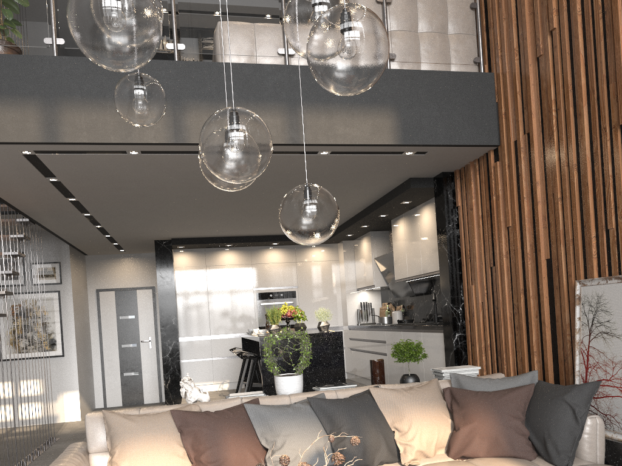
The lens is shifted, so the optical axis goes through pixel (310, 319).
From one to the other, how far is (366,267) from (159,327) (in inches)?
152

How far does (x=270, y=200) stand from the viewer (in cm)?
589

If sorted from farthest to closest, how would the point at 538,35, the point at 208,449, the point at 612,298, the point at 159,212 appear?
the point at 159,212 → the point at 538,35 → the point at 612,298 → the point at 208,449

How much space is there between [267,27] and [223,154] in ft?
9.83

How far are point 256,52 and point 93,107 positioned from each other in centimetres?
128

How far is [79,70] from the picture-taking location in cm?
371

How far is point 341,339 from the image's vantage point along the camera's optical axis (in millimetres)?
5733

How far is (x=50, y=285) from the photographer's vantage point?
792 cm

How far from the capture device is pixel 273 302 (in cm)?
875

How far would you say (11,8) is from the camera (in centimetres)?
369

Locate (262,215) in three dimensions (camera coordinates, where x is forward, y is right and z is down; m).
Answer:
(6.71, -0.62, -1.31)

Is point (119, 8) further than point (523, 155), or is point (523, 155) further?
point (523, 155)

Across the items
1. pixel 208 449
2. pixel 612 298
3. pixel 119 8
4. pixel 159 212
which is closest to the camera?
pixel 119 8

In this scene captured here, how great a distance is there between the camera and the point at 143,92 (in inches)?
73.7

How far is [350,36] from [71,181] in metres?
3.92

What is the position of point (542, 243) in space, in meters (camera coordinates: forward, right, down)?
(3.94, 1.72, -0.56)

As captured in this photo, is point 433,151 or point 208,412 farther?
point 433,151

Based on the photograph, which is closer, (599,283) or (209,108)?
(599,283)

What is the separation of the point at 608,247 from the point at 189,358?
6.46 metres

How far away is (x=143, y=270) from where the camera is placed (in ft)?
30.7

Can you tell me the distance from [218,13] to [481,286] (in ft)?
10.2

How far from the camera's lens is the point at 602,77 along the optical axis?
10.8ft

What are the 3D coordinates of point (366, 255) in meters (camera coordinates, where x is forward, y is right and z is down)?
(8.15, 0.85, -0.99)
